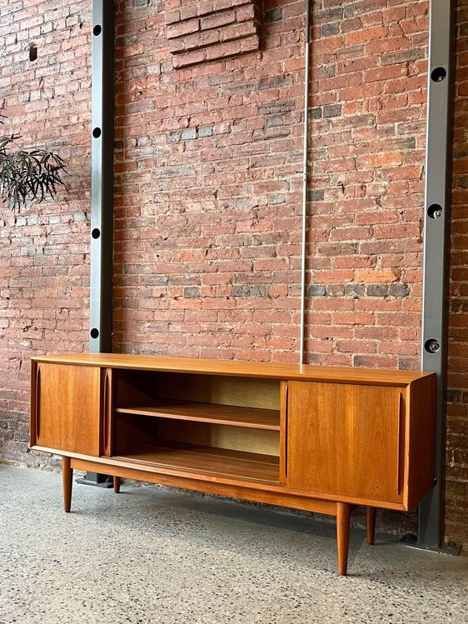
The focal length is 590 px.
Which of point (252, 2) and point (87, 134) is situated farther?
point (87, 134)

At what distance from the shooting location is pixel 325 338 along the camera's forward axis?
11.4ft

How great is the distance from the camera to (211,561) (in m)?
2.88

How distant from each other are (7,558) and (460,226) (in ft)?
9.31

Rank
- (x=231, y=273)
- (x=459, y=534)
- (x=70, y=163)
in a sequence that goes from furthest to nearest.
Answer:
(x=70, y=163)
(x=231, y=273)
(x=459, y=534)

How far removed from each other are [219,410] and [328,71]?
2.06 meters

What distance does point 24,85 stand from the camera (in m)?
4.71

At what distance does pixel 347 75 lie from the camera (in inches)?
135

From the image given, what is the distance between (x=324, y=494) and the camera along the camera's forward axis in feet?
9.01

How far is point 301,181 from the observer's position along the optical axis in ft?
11.7

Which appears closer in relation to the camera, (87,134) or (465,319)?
(465,319)

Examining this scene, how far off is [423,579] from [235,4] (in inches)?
131

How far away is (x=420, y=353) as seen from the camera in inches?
124

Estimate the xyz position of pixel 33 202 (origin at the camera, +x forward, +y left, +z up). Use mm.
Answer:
(4634, 1561, 849)

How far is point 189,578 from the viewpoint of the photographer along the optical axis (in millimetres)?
2686

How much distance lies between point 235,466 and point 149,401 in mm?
783

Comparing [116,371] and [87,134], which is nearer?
[116,371]

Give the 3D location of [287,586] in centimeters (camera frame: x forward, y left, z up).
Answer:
(264, -24, -123)

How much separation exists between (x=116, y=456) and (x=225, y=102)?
2289mm

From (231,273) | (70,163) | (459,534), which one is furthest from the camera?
(70,163)

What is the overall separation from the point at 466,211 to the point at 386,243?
0.44 metres

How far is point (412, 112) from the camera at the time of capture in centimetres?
324

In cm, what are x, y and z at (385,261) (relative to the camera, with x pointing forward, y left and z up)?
(330, -84, 28)
